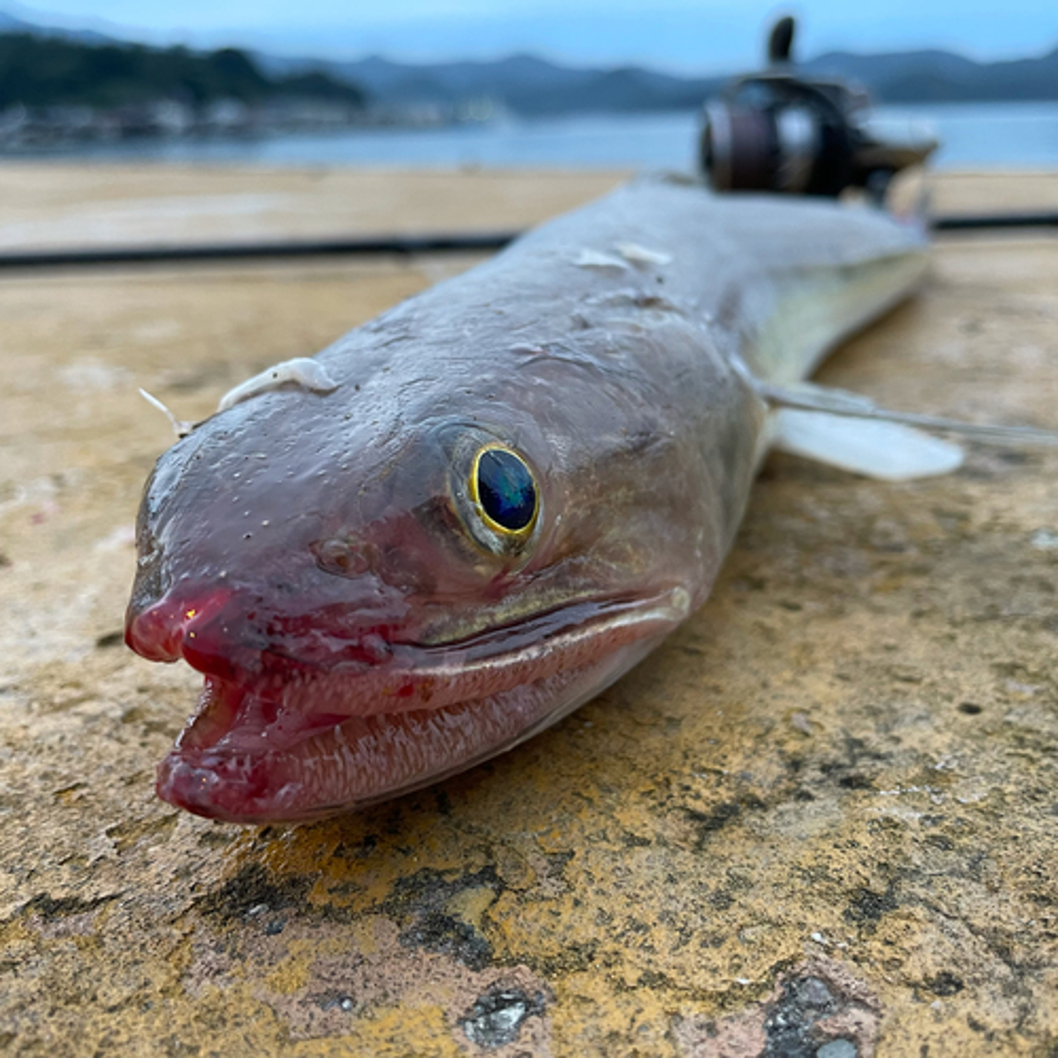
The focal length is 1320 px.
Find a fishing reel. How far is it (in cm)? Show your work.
Pixel: (800, 134)
Edges: (705, 115), (925, 157)
Span in pixels = √((925 - 705)² + (157 - 115)²) = 224 px
True span ≈ 9.5 cm
Depth = focal length · true span / span in pixels = 1320 · 9.5 / 224 = 56.0 cm
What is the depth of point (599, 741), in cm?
19.7
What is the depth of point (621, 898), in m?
0.17
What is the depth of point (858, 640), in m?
0.23
